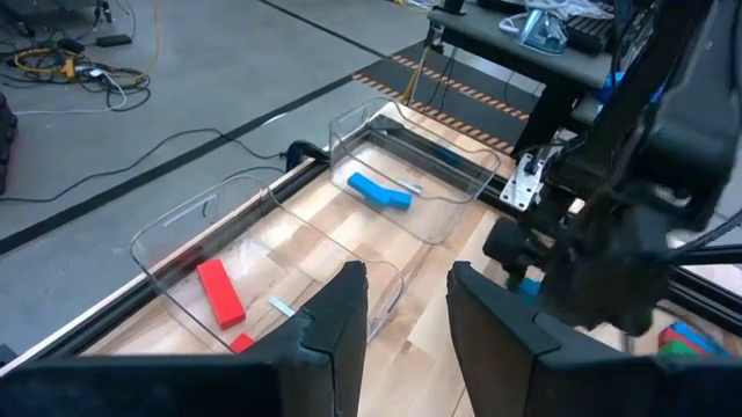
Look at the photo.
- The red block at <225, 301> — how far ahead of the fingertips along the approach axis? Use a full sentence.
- Along where the gripper points, the separation between its tips and the red block at <225, 301> is 28.1 cm.
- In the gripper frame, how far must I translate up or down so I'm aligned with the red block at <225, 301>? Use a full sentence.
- The up/down move of the end effector in its own frame that lines it up with the red block at <225, 301> is 19.5 cm down.
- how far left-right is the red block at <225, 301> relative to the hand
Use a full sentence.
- The side offset from the fingertips to the red block at <225, 301> works out to 18.7 cm left.
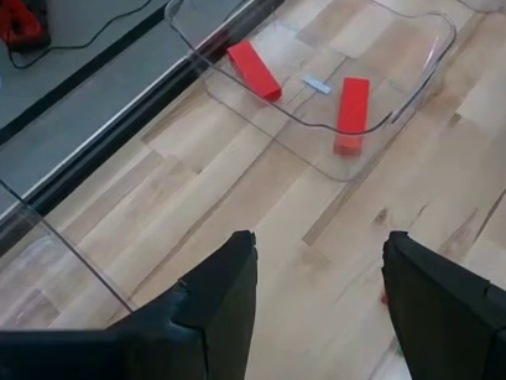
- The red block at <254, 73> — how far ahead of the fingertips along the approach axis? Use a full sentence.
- Along where the gripper points, the separation between its tips and the red block at <254, 73> is 38.1 cm.
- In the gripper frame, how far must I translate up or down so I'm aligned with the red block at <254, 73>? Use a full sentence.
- The up/down move of the end effector in its own frame that lines it up with the red block at <254, 73> is 1.1 cm up.
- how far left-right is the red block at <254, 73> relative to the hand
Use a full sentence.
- The side offset from the fingertips to the red block at <254, 73> works out to 4.6 cm left.
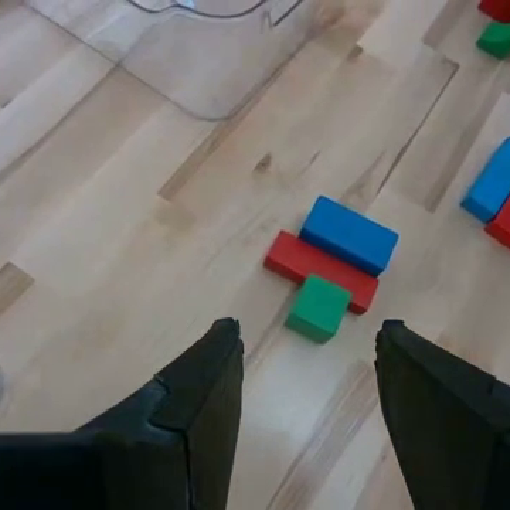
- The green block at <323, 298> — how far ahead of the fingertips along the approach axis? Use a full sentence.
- Along where the gripper points, the separation between its tips and the green block at <323, 298> is 16.0 cm.
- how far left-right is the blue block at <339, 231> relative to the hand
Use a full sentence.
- The side offset from the fingertips to the blue block at <339, 231> works out to 3.5 cm right.
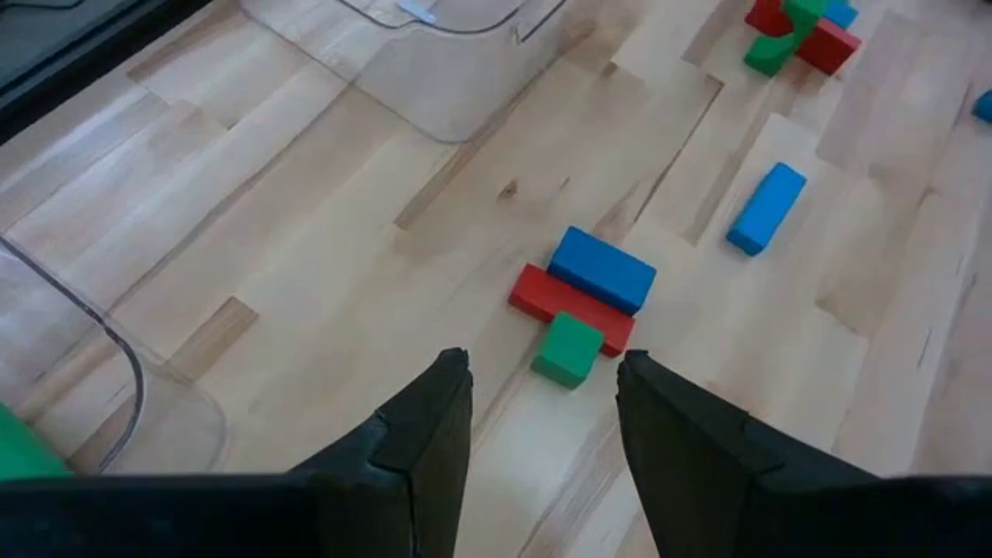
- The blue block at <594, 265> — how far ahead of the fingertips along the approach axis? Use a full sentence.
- Along where the gripper points, the separation between its tips and the blue block at <594, 265> is 18.8 cm.
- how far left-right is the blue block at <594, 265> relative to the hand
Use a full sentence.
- The side offset from the fingertips to the blue block at <594, 265> works out to 4.5 cm right.
